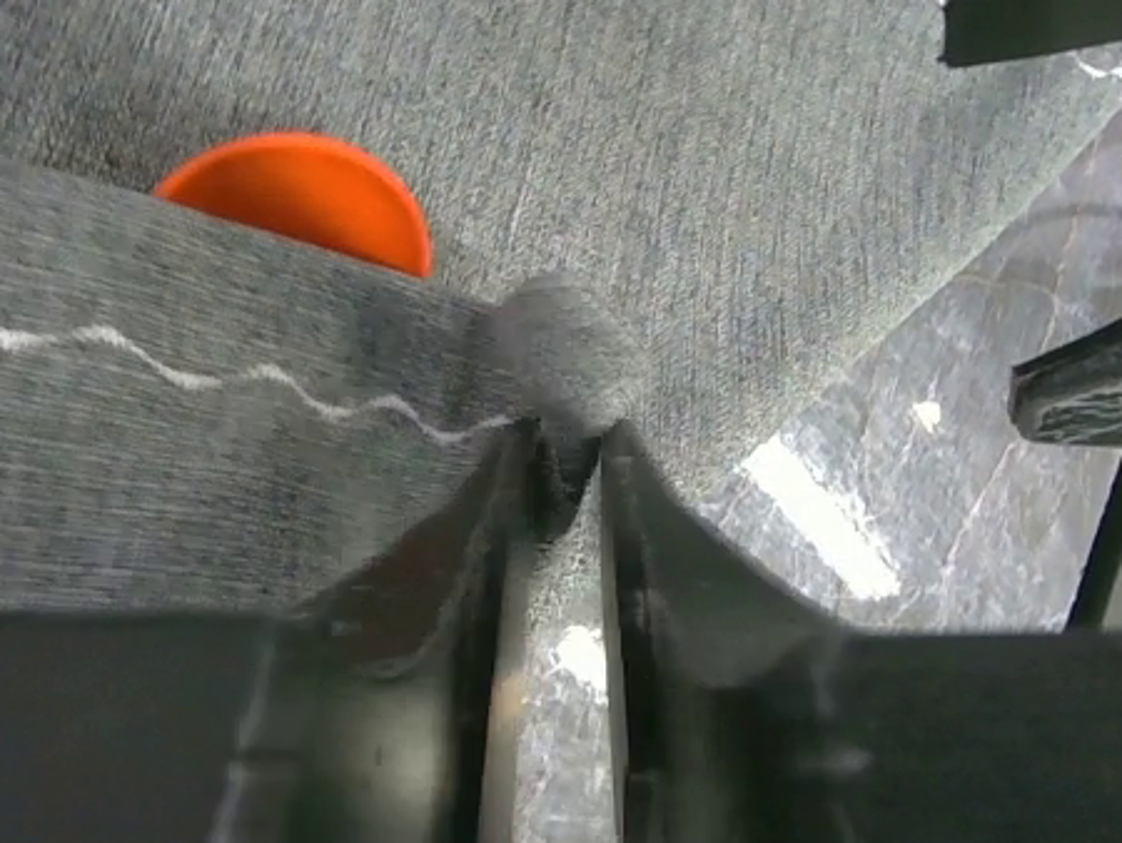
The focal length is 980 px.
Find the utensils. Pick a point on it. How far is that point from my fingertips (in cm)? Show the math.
Where the fingertips would meet: at (564, 442), depth ≈ 14.9 cm
Utensils: at (300, 195), depth ≈ 14.3 cm
Forward = object depth - fingertip depth = 14.3 - 14.9 = -0.6 cm
Right of the fingertips ≈ -3.8 cm
Down from the fingertips ≈ -3.7 cm
Straight-line distance = √(forward² + right² + down²) = √((-0.6)² + (-3.8)² + (-3.7)²) = 5.3 cm
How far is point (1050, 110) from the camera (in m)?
0.274
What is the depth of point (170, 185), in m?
0.133
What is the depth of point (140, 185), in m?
0.145
